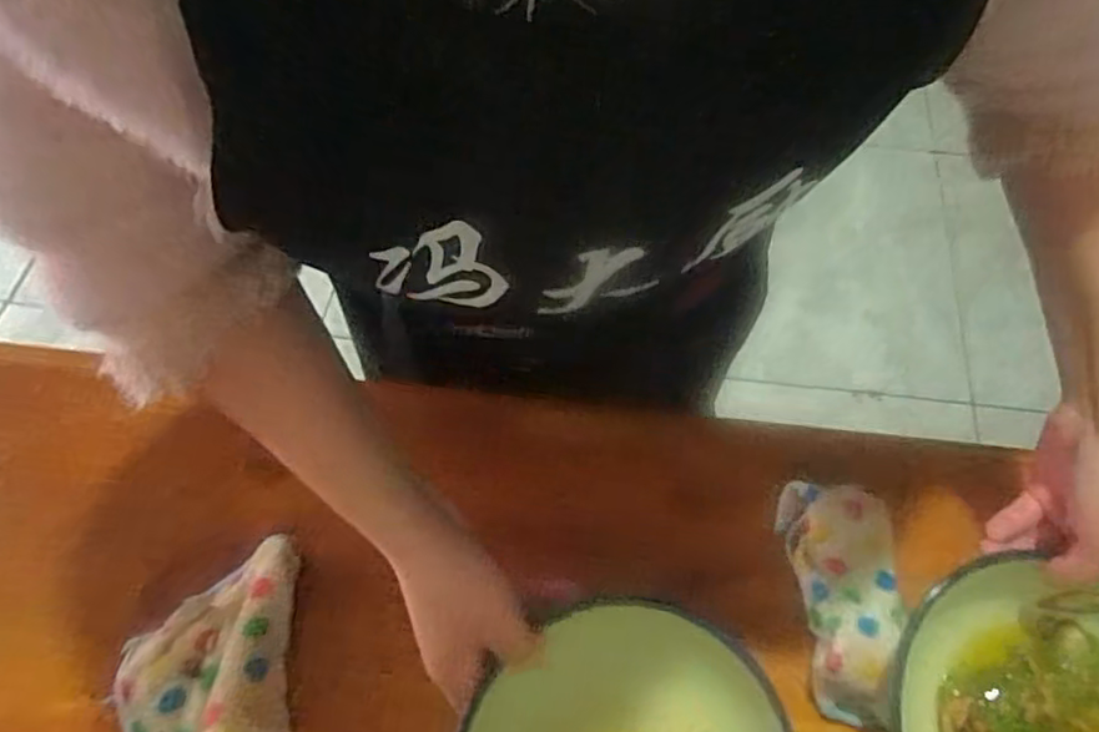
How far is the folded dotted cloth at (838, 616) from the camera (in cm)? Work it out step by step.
Endpoints: (826, 484), (866, 726)
Actual span ~ 15.4 cm
Span in pixels = sqrt((866 - 826)**2 + (726 - 484)**2) = 245 px
Focal length ~ 770 px
Depth = focal length * actual span / span in pixels = 770 * 15.4 / 245 = 48.4 cm
